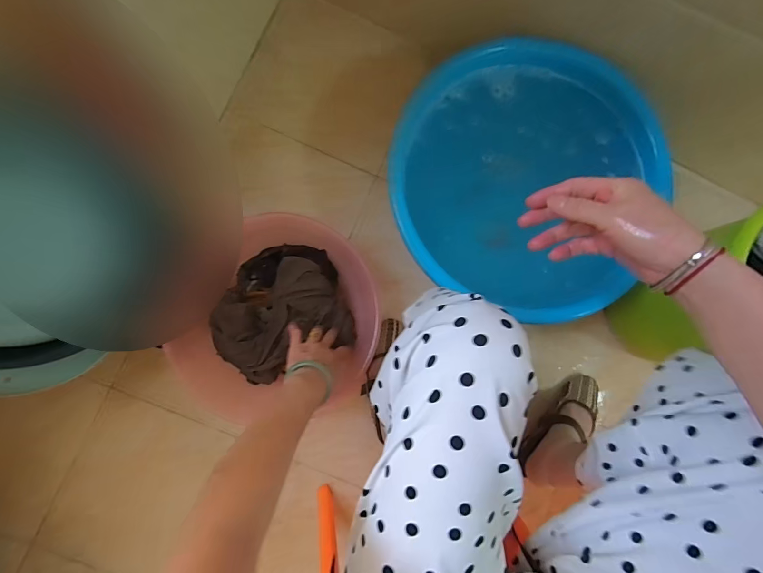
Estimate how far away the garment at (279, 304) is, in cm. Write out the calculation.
Edge pixels: (212, 341), (339, 282)
Physical size: about 25.2 cm
Size in pixels = sqrt((339 - 212)^2 + (341 - 282)^2) = 140 px
Focal length: about 360 px
Depth = focal length * physical size / size in pixels = 360 * 25.2 / 140 = 64.8 cm
